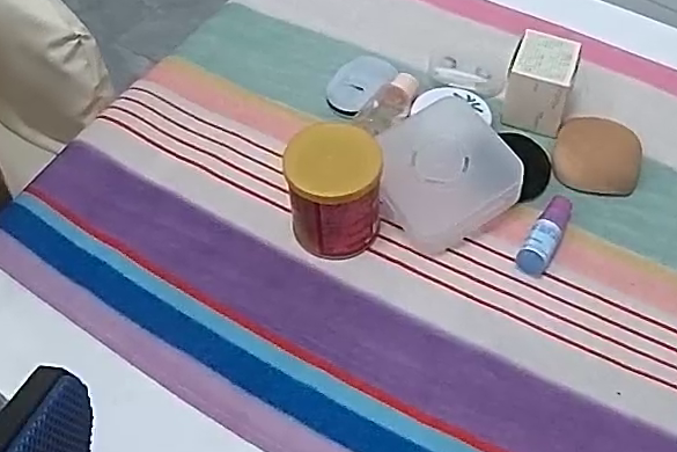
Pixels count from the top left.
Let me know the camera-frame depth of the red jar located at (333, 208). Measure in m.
Its depth is about 0.389 m.
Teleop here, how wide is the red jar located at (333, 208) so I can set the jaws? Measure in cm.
Just about 4.9 cm.
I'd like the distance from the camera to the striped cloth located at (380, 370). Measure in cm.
Somewhere near 37.7 cm.
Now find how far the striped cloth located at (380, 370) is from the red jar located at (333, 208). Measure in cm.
Estimated: 9.2 cm.
